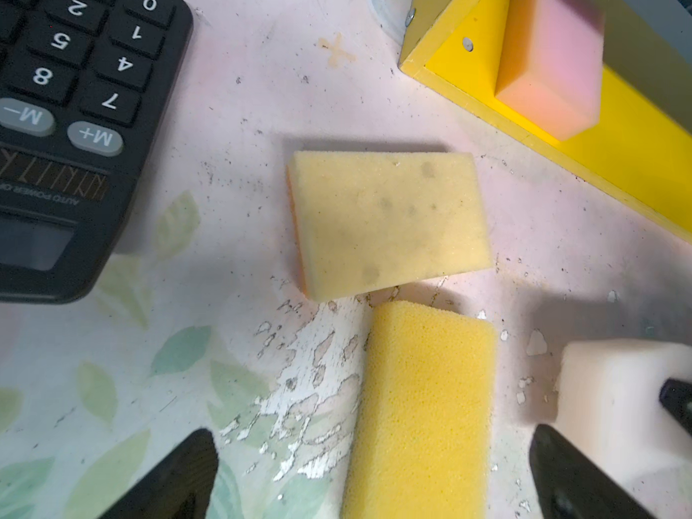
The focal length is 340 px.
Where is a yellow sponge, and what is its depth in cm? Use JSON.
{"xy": [420, 449], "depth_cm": 16.5}
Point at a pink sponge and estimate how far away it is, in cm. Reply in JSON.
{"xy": [550, 64], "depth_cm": 22.5}
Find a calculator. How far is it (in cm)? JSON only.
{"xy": [44, 41], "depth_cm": 12.9}
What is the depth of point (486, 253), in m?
0.21
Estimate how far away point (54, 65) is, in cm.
13.0
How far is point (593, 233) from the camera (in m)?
0.29
